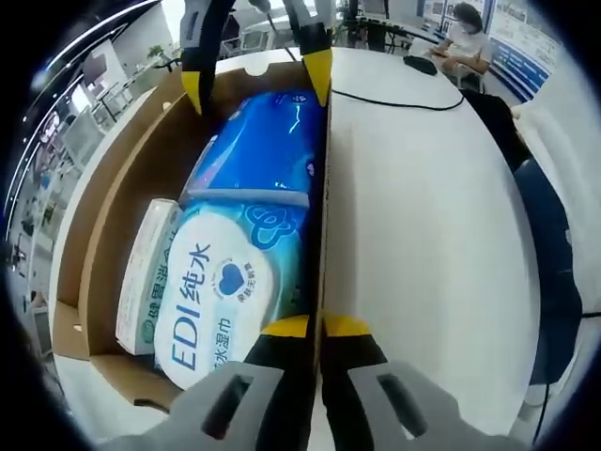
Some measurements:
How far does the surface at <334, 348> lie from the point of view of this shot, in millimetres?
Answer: 72 millimetres
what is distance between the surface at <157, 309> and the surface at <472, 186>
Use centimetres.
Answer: 34.0 centimetres
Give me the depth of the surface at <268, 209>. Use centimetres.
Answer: 12.1 centimetres
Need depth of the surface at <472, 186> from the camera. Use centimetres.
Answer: 18.3 centimetres
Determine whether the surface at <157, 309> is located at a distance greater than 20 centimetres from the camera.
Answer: nope
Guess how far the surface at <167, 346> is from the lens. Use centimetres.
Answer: 7.4 centimetres
